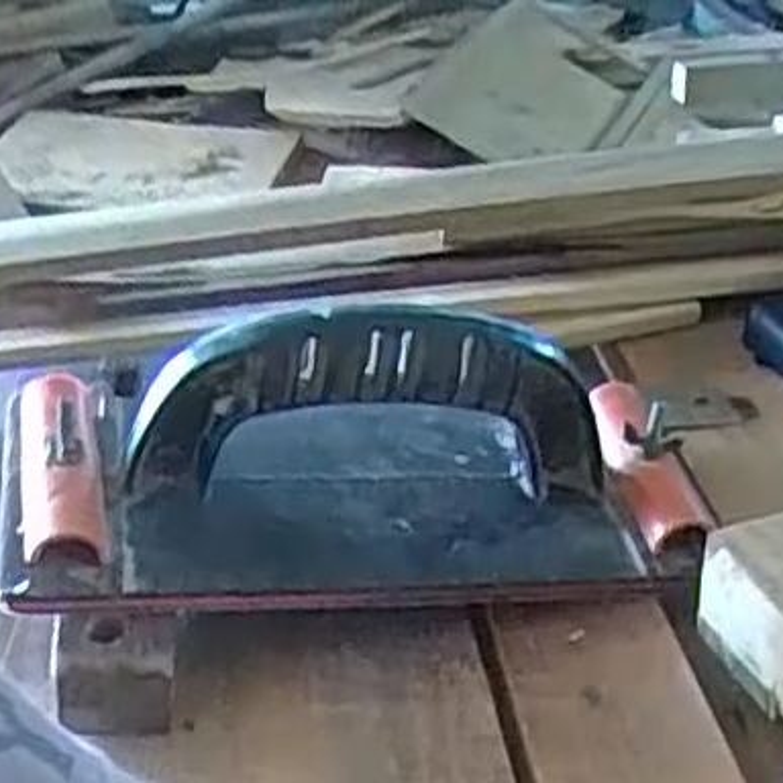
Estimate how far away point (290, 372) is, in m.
0.36
